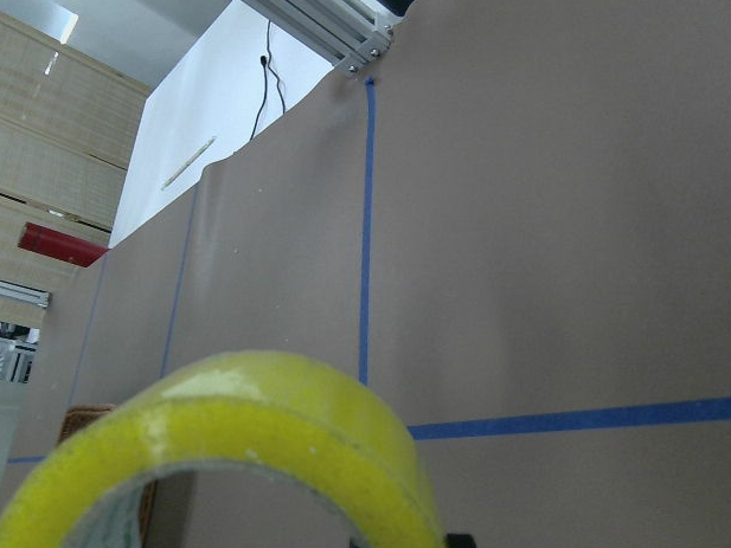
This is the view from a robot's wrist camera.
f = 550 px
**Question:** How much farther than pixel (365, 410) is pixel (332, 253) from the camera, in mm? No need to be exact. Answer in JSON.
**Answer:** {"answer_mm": 401}

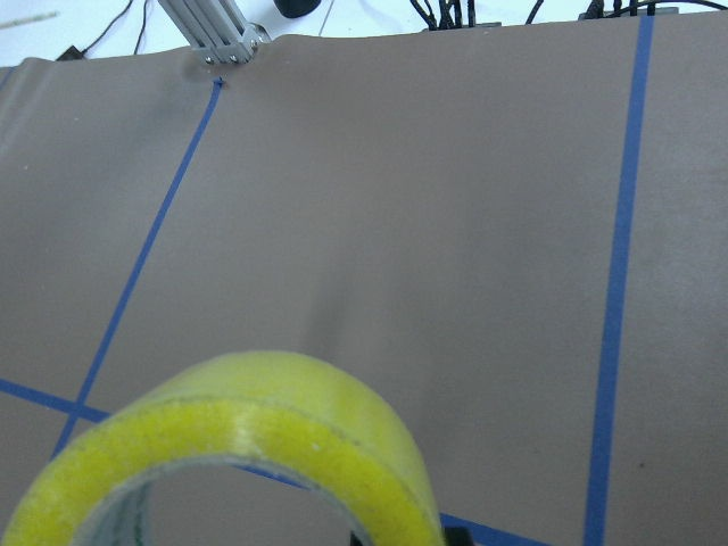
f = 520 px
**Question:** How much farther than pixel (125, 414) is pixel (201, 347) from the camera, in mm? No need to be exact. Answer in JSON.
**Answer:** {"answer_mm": 317}

